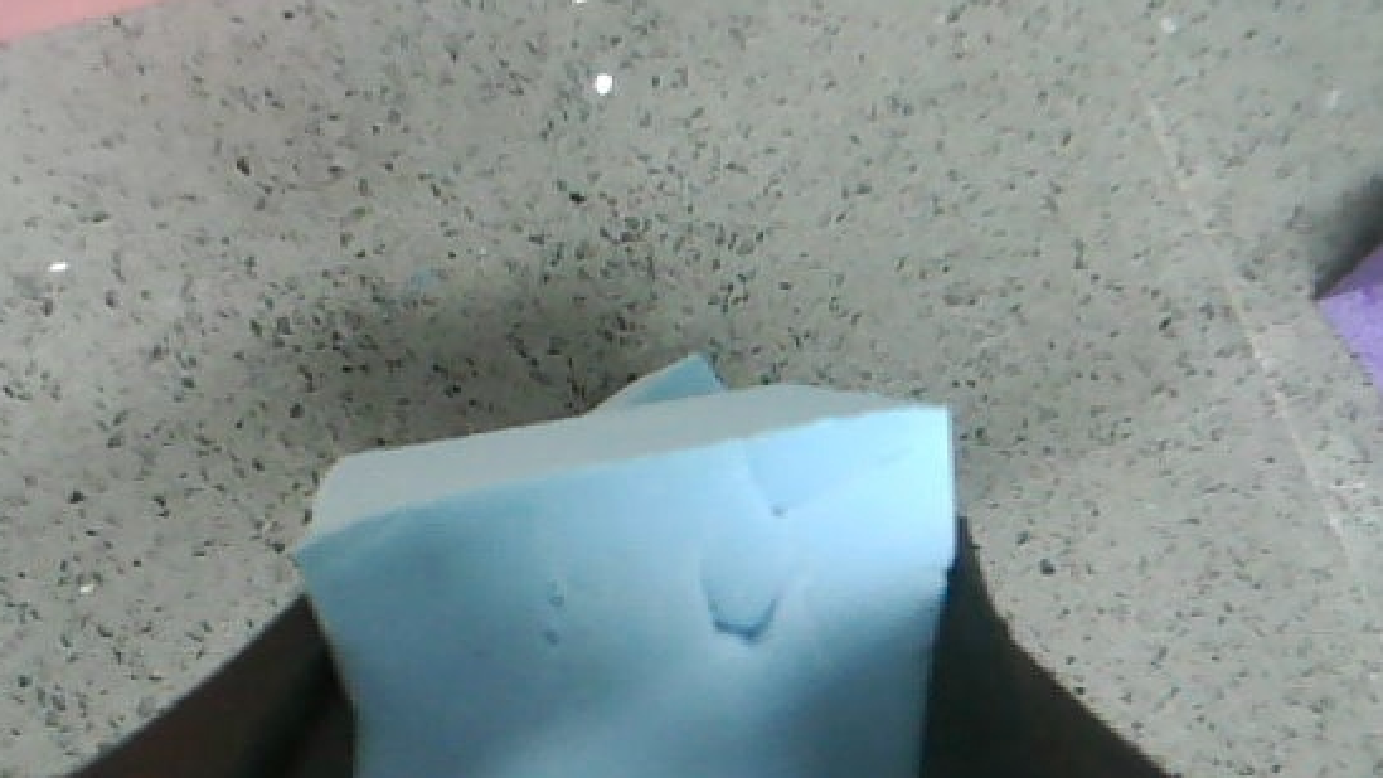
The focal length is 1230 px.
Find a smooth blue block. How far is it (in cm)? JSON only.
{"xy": [631, 635], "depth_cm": 10.4}
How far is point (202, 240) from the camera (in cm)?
22.5
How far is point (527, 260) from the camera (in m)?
0.236
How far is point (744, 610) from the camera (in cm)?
10.5
